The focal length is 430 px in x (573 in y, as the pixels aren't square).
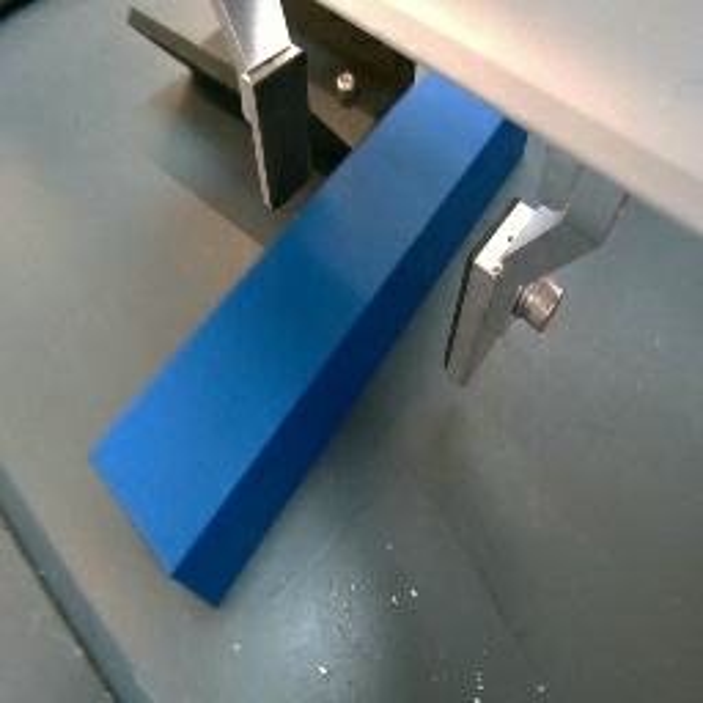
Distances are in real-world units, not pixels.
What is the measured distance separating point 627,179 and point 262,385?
91 mm

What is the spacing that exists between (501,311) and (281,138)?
0.086 metres

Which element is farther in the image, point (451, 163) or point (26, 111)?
point (26, 111)

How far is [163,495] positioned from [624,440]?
0.147 meters

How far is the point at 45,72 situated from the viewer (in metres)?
0.263

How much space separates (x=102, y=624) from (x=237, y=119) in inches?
7.40

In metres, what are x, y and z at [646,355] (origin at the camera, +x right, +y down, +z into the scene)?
(0.113, 0.001, 0.158)

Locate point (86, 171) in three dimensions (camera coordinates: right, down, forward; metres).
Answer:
(-0.134, -0.070, 0.221)

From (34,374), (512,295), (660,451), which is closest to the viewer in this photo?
(512,295)

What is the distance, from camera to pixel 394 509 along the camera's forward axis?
5.52 inches

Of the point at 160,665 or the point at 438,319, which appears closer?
the point at 160,665

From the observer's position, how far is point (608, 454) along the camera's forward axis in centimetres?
14.4

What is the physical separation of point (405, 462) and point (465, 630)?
0.042 m

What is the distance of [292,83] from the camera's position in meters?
0.140

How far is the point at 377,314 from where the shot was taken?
140 mm

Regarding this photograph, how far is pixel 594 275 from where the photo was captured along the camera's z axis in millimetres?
175

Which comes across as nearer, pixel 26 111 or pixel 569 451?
pixel 569 451

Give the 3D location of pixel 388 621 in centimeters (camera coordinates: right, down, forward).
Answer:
(1.3, 6.0, 12.6)

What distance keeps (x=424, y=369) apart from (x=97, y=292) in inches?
5.61

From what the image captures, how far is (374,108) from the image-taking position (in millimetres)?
218

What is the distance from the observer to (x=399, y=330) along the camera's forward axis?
16.5 cm

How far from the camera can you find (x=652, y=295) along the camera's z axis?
16.9cm

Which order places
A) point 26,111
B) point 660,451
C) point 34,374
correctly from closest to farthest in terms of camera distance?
point 660,451, point 34,374, point 26,111
